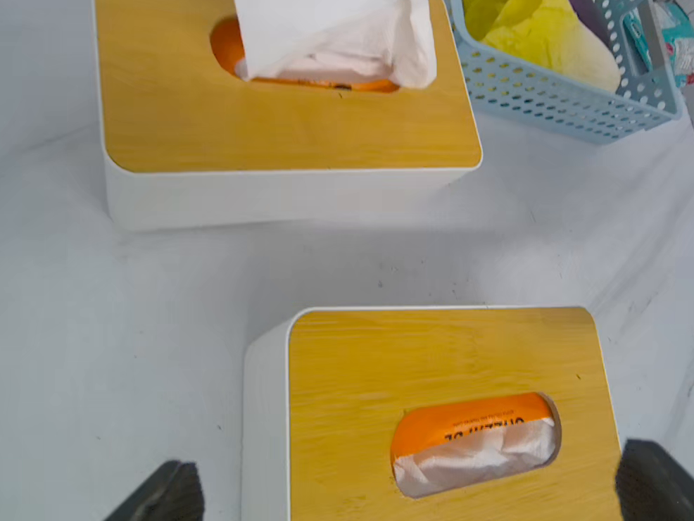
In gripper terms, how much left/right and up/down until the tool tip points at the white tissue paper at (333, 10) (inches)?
left: 0.9 inches and up: 2.6 inches
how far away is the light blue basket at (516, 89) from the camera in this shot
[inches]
~16.3 inches
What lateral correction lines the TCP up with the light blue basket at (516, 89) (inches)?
right: 4.6 inches
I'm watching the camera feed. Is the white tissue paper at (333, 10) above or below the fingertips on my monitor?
above
